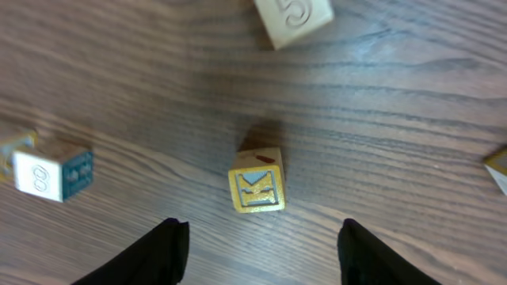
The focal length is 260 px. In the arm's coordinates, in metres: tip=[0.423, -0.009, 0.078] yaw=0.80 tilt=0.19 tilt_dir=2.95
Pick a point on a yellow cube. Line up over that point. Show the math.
Yellow cube: pixel (256, 172)
Going straight down, the gripper lands at: (262, 174)
Gap right in the image ≈ -0.004 m
Gap up in the image ≈ 0.001 m
Image right, in the arm's axes = (cos(yaw), sin(yaw)) = (cos(0.80), sin(0.80)) = (0.697, 0.717)
Image up, in the arm's axes = (-sin(yaw), cos(yaw)) = (-0.717, 0.697)
Move = gap right × image right + gap up × image up = -0.004 × (0.697, 0.717) + 0.001 × (-0.717, 0.697) = (-0.004, -0.002) m
Target = tip + move = (0.423, -0.009) + (-0.004, -0.002) = (0.419, -0.011) m
Length of the move = √((-0.004)² + (-0.002)²) = 0.004 m
Lined up to begin with (within 0.02 m)? 0.004 < 0.02, so yes
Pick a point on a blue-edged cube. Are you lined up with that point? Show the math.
Blue-edged cube: pixel (53, 166)
Going straight down, the gripper lands at: (262, 174)
Gap right in the image ≈ -0.132 m
Gap up in the image ≈ -0.003 m
Image right, in the arm's axes = (cos(yaw), sin(yaw)) = (cos(0.80), sin(0.80)) = (0.697, 0.717)
Image up, in the arm's axes = (-sin(yaw), cos(yaw)) = (-0.717, 0.697)
Move = gap right × image right + gap up × image up = -0.132 × (0.697, 0.717) + (-0.003) × (-0.717, 0.697) = (-0.090, -0.097) m
Target = tip + move = (0.423, -0.009) + (-0.090, -0.097) = (0.333, -0.106) m
Length of the move = √((-0.090)² + (-0.097)²) = 0.132 m
Lined up (within 0.02 m)? 0.132 ≥ 0.02, so no
